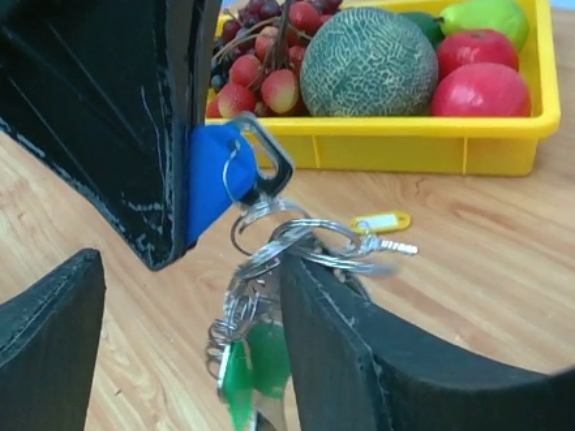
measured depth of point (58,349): 0.10 m
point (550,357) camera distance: 0.37 m
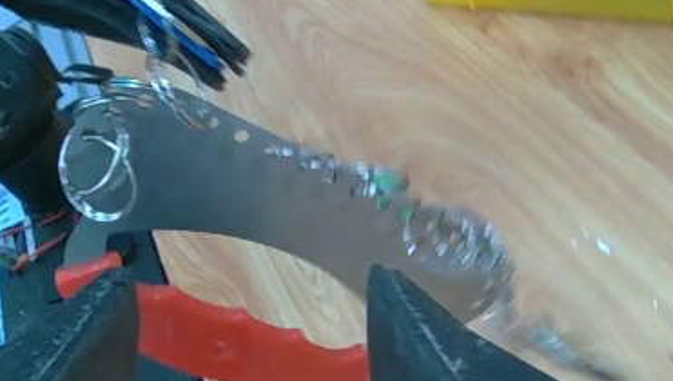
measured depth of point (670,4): 0.44 m
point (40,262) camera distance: 0.53 m
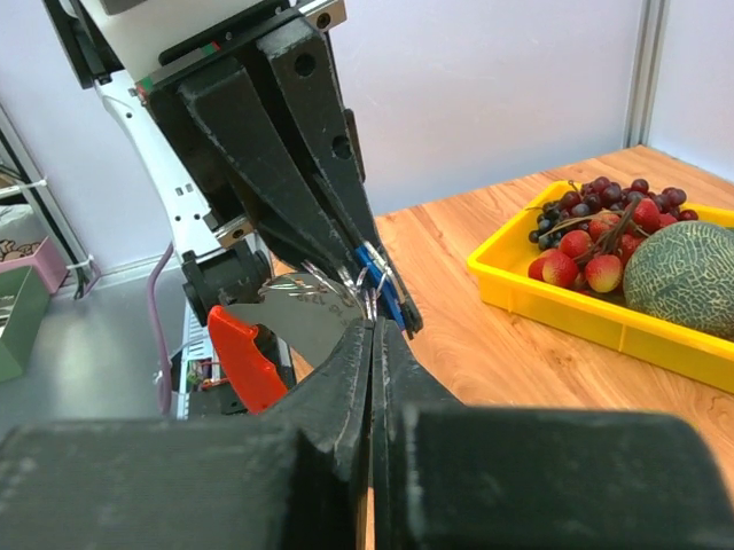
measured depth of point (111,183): 0.74 m
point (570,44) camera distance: 0.81 m
